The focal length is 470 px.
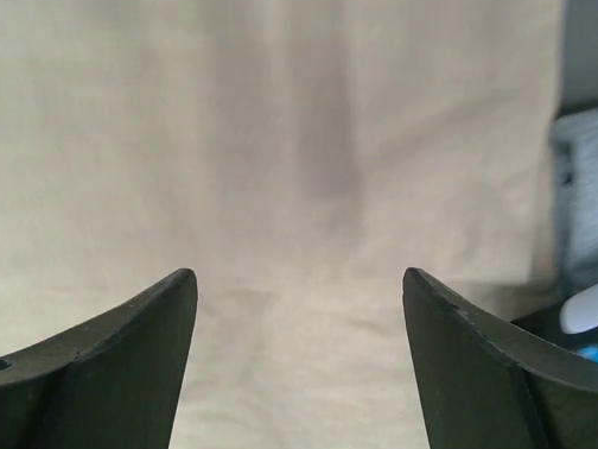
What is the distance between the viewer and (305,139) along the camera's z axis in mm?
196

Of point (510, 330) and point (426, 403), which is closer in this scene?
point (510, 330)

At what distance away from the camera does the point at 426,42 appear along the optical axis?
179mm

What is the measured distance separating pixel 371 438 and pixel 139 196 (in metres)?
0.18

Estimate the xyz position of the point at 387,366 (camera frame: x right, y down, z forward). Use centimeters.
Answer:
(4.6, 7.4, 24.2)

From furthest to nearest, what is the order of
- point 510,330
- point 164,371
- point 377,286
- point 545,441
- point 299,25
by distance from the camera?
point 377,286
point 299,25
point 164,371
point 510,330
point 545,441

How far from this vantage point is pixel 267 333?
0.772ft

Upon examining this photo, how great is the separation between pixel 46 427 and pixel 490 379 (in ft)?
0.23

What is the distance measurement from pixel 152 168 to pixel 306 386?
0.450 ft

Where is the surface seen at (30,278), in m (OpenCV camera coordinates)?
(-0.130, 0.026, 0.227)

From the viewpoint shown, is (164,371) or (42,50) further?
(42,50)

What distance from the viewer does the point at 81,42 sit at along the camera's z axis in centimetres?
18.3

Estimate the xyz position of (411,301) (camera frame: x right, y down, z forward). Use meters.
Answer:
(0.033, 0.023, 0.137)

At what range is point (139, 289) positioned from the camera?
0.23 m

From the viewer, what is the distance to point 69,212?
21.2 cm

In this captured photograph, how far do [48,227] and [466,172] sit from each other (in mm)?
190

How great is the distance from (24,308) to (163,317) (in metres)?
0.16

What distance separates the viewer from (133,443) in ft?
0.31

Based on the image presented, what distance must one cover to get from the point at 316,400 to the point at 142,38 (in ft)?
0.64

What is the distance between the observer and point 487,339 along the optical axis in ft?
0.29

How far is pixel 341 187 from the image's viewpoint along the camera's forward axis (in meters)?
0.20

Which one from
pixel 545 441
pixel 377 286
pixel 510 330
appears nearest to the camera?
pixel 545 441
